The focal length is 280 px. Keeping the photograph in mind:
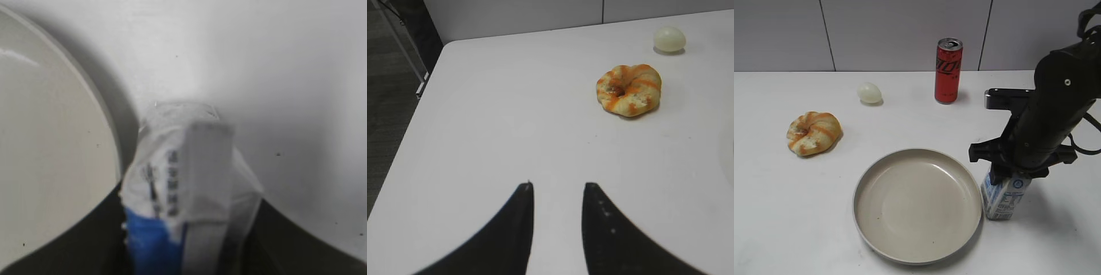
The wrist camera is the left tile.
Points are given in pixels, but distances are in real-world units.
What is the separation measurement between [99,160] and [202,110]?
0.235ft

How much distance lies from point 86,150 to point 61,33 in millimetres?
73

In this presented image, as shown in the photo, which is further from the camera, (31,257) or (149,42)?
(149,42)

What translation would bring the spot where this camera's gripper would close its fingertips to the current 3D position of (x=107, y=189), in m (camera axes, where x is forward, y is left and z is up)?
(0.059, 0.048, -0.015)

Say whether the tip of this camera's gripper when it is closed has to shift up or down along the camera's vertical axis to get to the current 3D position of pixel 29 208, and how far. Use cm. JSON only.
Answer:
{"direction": "down", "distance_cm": 2.9}

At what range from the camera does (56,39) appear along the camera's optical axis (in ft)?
0.56

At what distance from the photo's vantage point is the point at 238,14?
165 mm

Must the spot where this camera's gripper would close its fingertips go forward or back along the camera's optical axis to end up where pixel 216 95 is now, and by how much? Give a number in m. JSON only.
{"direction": "forward", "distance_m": 0.054}

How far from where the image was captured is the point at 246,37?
167 millimetres

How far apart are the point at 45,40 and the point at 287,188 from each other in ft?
0.56

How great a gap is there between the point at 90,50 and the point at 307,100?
136 millimetres

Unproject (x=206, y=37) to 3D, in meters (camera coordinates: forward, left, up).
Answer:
(0.168, -0.013, 0.053)

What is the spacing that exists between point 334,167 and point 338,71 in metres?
0.06

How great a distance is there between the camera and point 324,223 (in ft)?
0.61

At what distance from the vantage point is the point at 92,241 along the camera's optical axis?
0.222 ft

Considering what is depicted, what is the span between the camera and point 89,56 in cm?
17.4

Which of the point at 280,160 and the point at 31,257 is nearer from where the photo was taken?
the point at 31,257

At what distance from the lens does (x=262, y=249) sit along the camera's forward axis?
6.3 centimetres

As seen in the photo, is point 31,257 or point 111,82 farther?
point 111,82

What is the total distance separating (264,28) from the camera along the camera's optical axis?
0.544 ft

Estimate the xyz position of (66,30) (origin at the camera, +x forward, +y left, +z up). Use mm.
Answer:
(171, 71, 58)

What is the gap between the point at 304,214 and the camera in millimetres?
188

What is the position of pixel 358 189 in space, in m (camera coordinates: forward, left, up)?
(0.181, -0.111, -0.040)

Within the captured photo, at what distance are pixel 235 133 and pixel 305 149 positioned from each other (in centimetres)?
4.5

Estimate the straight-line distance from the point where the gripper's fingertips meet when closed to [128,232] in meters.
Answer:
0.05
